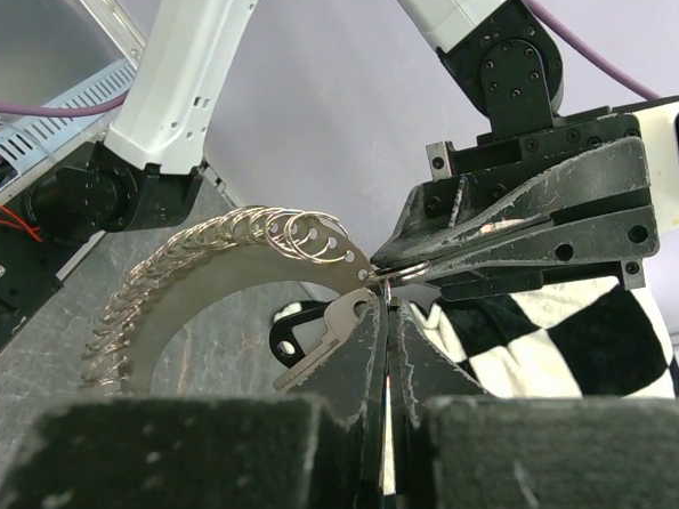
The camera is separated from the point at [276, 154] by 77.1 cm.
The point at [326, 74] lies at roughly 68.3 cm from the camera.
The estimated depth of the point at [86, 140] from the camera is 56.2 cm.
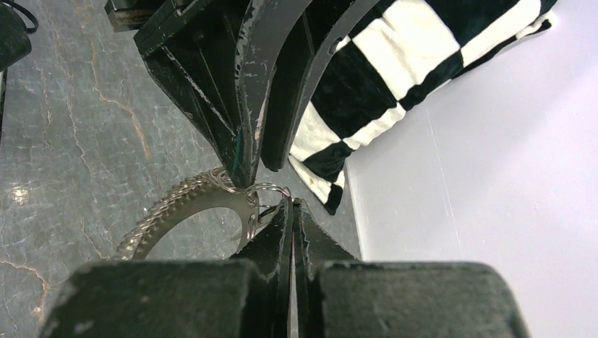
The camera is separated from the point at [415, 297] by 3.2 cm.
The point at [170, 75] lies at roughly 14.5 cm from the camera.
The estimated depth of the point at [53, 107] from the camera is 40.2 cm.
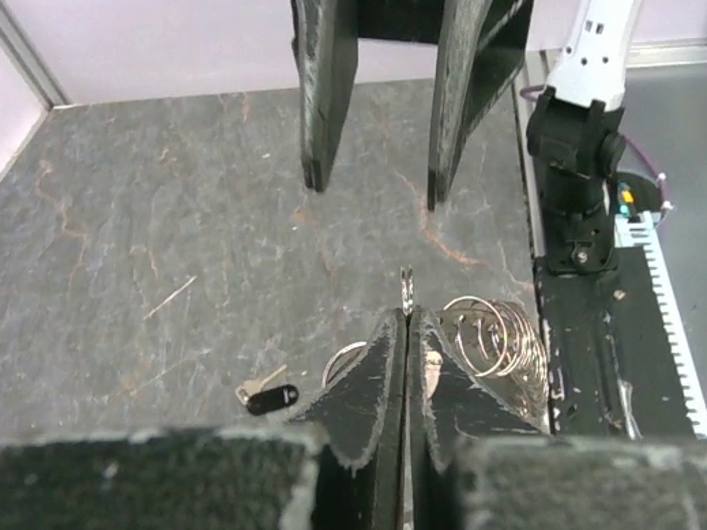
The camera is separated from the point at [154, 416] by 57.3 cm.
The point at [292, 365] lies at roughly 57.7 cm from the camera.
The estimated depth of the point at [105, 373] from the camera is 61.4 cm.
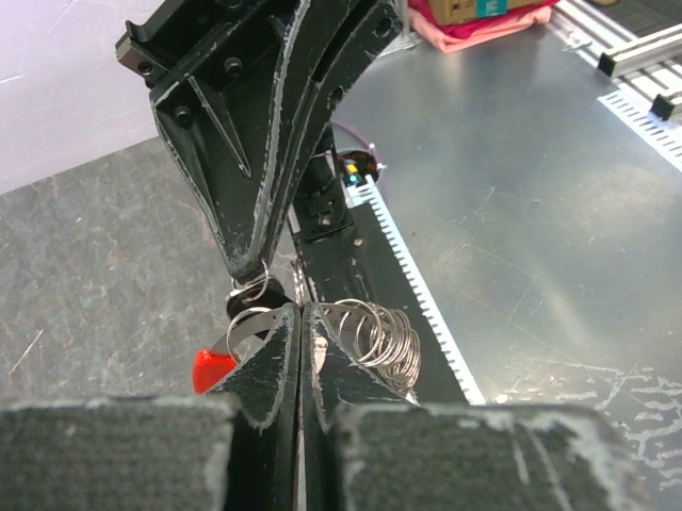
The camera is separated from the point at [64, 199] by 75.8 cm.
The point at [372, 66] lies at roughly 81.3 cm from the camera.
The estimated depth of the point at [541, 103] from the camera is 68.4 cm.
